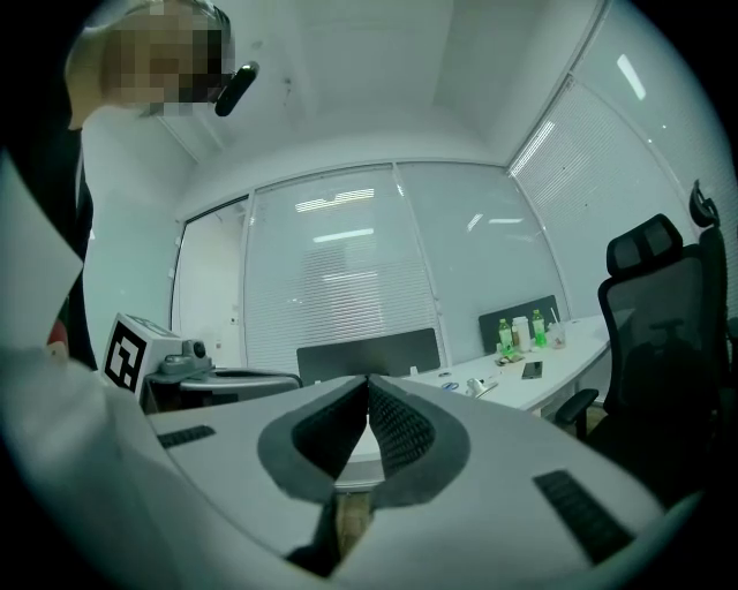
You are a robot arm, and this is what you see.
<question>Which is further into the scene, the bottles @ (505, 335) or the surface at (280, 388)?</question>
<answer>bottles @ (505, 335)</answer>
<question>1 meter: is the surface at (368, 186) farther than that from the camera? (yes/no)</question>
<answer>Yes</answer>
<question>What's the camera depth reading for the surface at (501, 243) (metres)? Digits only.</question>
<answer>1.115</answer>
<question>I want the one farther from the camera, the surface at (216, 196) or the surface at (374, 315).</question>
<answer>surface at (216, 196)</answer>
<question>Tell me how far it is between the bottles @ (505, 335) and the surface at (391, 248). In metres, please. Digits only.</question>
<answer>0.855</answer>
